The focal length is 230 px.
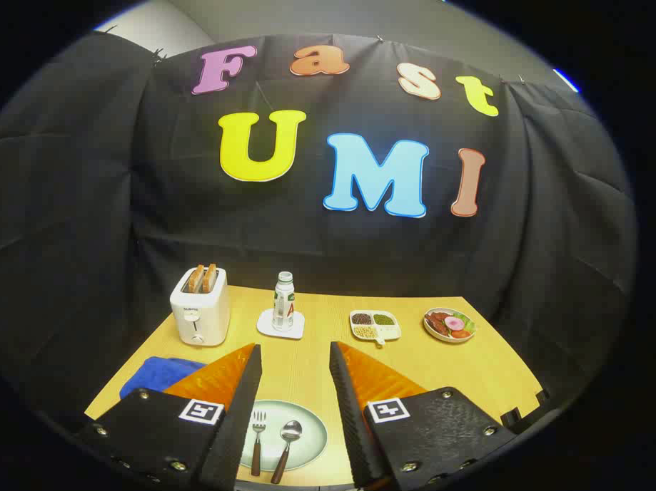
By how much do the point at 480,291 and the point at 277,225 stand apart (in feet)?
3.27

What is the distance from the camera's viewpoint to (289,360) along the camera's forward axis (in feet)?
1.60

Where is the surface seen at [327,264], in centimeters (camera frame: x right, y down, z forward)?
(-0.2, 7.4, 80.7)

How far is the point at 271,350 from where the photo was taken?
0.51 m

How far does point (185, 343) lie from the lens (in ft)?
1.47

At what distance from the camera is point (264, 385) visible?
0.39 meters

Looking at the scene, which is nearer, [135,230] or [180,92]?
[180,92]

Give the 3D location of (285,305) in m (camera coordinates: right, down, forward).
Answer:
(-0.106, 0.174, 0.556)

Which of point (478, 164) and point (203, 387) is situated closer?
point (203, 387)

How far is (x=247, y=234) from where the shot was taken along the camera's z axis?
2.466ft

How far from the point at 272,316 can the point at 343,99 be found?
33.08 inches

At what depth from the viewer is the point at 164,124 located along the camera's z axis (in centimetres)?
57.7

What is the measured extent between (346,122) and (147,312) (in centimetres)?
126.6

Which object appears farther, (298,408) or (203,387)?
(298,408)

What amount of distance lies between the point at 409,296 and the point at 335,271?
0.34 m

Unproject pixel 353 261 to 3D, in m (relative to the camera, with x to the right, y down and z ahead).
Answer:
(0.092, 0.066, 0.813)

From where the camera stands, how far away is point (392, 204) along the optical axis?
0.75 meters

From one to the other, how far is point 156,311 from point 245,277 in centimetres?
55.0

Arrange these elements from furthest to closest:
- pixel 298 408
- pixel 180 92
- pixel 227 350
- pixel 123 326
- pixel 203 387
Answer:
1. pixel 123 326
2. pixel 180 92
3. pixel 227 350
4. pixel 298 408
5. pixel 203 387

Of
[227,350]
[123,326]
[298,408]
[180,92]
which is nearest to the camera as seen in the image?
[298,408]

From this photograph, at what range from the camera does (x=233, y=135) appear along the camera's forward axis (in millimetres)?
634

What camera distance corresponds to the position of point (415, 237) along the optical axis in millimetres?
802

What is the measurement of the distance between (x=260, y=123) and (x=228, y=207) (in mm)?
346
